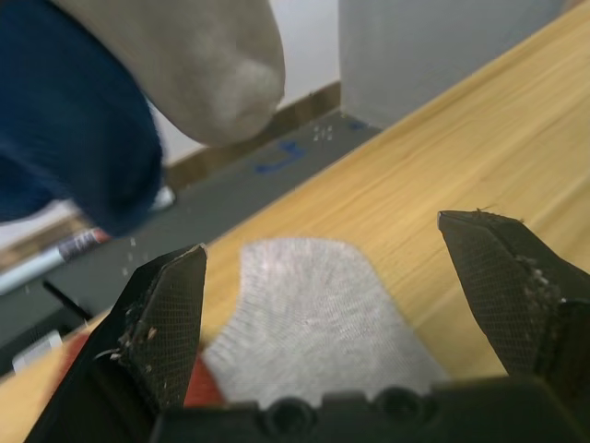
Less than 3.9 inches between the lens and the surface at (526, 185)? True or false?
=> false
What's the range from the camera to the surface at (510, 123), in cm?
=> 25.8 centimeters
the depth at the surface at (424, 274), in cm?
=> 18.4 centimeters
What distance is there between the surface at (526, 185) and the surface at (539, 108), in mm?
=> 85 millimeters
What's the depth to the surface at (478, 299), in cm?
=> 8.6 centimeters
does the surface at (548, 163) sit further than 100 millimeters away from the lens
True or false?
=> true
